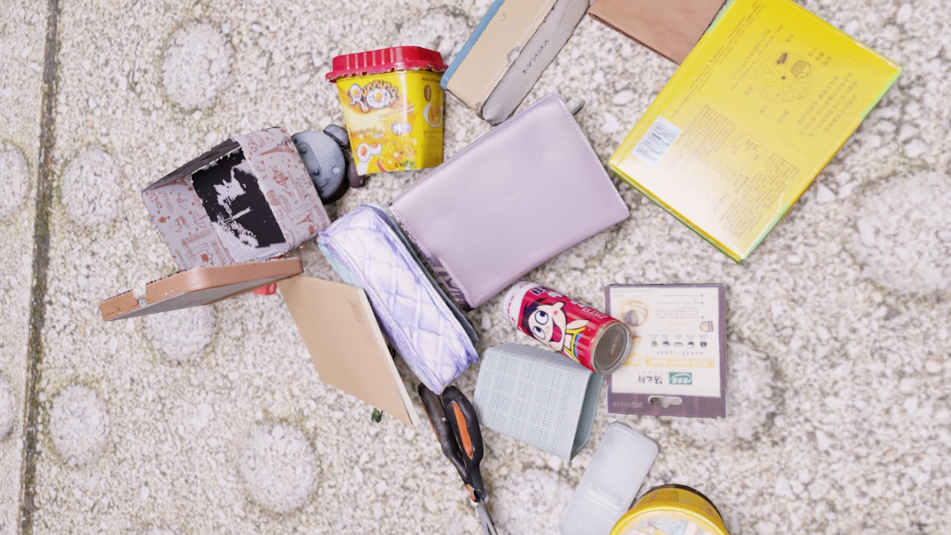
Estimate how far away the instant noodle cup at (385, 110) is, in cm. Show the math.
Edges: (388, 47), (387, 171)
Real span ≈ 13.5 cm
Span in the image = sqrt((388 - 387)^2 + (171 - 47)^2) = 124 px
Focal length ≈ 680 px
Depth = focal length * real span / span in the image = 680 * 13.5 / 124 = 74.0 cm
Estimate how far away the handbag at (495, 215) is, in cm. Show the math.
Edges: (421, 256), (595, 152)
Real span ≈ 20.4 cm
Span in the image = sqrt((595 - 421)^2 + (256 - 152)^2) = 203 px
Depth = focal length * real span / span in the image = 680 * 20.4 / 203 = 68.3 cm
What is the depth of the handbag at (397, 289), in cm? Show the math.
Edges: (340, 217), (456, 377)
Real span ≈ 19.9 cm
Span in the image = sqrt((456 - 340)^2 + (377 - 217)^2) = 198 px
Depth = focal length * real span / span in the image = 680 * 19.9 / 198 = 68.3 cm
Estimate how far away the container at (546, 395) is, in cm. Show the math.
Edges: (478, 372), (593, 420)
Real span ≈ 12.7 cm
Span in the image = sqrt((593 - 478)^2 + (420 - 372)^2) = 125 px
Depth = focal length * real span / span in the image = 680 * 12.7 / 125 = 69.1 cm
